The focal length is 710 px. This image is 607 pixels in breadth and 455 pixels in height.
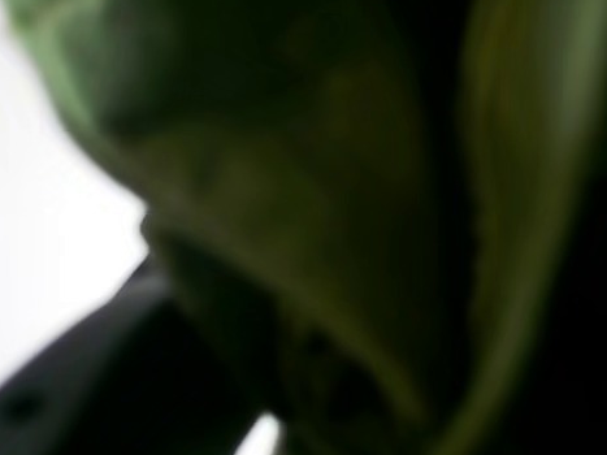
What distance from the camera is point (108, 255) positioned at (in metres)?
0.164

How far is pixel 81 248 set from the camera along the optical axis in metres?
0.166

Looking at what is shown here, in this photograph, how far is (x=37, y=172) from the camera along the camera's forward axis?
0.521 ft

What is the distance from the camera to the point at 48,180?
159 mm
